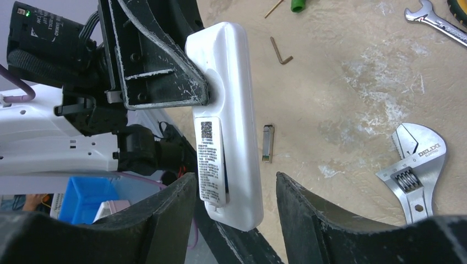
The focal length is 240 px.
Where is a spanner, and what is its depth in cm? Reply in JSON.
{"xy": [411, 176], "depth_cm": 23.5}
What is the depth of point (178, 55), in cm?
15.0
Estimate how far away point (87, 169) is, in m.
0.410
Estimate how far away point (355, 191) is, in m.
0.281
